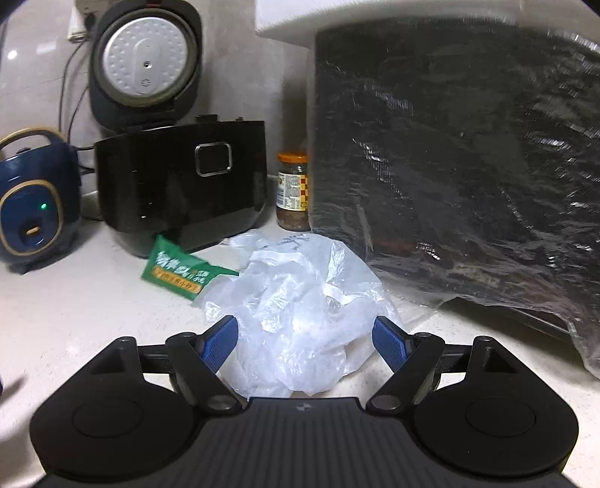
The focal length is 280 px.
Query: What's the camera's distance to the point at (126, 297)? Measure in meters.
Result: approximately 0.254 m
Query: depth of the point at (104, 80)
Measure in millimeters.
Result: approximately 360 mm
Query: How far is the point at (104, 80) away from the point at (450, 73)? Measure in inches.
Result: approximately 22.7 in
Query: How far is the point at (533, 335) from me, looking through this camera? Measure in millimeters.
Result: approximately 195 mm
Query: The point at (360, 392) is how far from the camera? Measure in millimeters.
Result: approximately 157 mm
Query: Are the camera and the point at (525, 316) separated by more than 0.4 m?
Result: no
